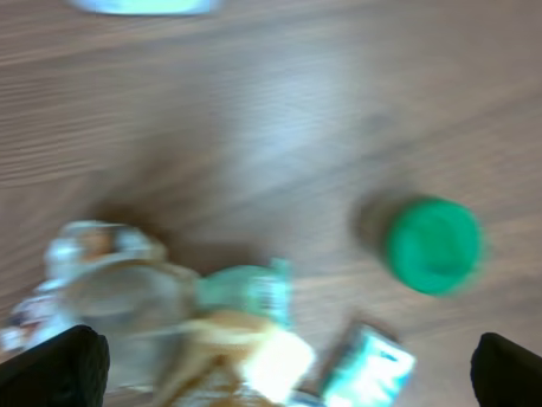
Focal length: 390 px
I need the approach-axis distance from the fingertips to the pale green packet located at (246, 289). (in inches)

Around 7.1 inches forward.

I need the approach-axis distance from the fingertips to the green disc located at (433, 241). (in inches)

Around 5.9 inches forward.

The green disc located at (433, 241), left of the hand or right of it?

Pretty sure it's right.

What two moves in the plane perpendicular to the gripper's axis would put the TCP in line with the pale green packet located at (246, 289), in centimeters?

Aligning the claw with the pale green packet located at (246, 289) in the tool frame takes 3.2 centimeters to the left and 11.8 centimeters down.

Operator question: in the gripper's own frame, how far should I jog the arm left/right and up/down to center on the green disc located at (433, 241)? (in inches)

Aligning the claw with the green disc located at (433, 241) in the gripper frame takes 3.9 inches to the right and 2.2 inches down.

